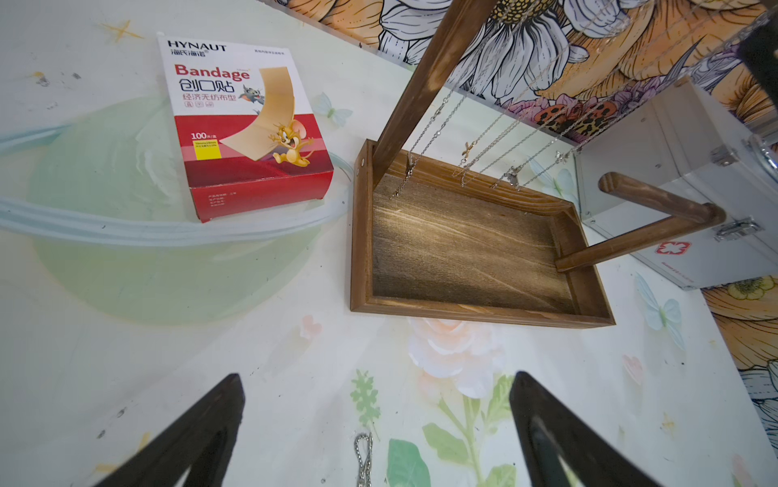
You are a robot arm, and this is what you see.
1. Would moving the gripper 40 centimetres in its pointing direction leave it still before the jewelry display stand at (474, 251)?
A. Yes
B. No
B
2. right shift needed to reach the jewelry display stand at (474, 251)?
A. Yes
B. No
A
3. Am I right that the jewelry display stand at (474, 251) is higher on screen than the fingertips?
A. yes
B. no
A
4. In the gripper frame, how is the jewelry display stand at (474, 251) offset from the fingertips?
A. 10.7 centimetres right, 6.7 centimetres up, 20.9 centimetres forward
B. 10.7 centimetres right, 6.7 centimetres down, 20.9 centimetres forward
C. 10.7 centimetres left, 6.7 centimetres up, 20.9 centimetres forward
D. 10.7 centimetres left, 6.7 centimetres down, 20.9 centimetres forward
B
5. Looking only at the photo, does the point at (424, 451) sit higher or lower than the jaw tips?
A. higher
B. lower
B
